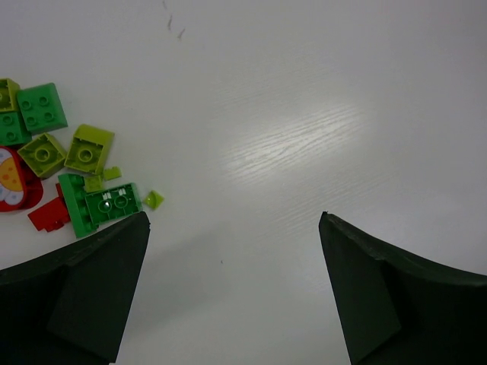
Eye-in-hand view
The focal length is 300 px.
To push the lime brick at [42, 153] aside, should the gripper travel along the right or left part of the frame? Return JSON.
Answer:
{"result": "left"}
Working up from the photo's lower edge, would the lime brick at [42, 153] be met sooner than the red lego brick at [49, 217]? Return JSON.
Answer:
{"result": "no"}
